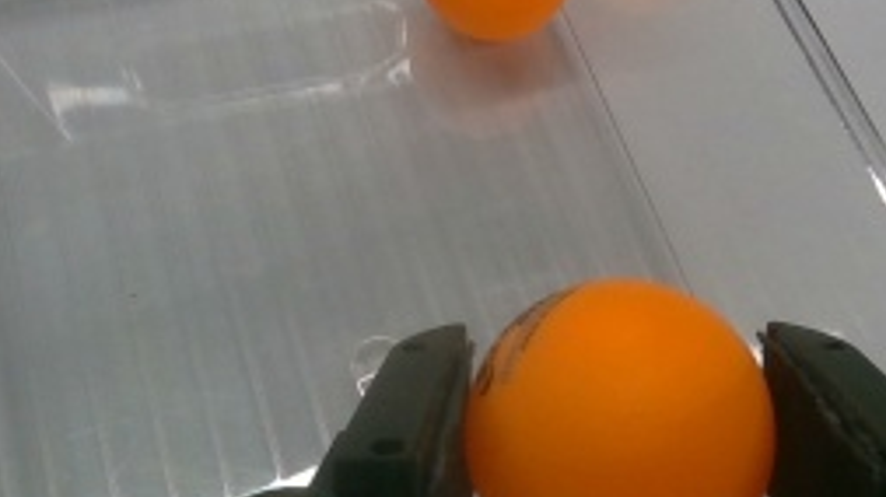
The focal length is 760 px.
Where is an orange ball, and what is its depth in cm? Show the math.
Pixel: (618, 414)
Edge pixels: (467, 434), (772, 434)
Size in the image = 772 − 467 = 305 px
True size ≈ 3.6 cm
Distance = focal length × true size / size in the image = 760 × 3.6 / 305 = 9.0 cm
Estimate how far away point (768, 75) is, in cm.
21.9
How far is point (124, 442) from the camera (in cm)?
15.6
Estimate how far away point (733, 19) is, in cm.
22.3
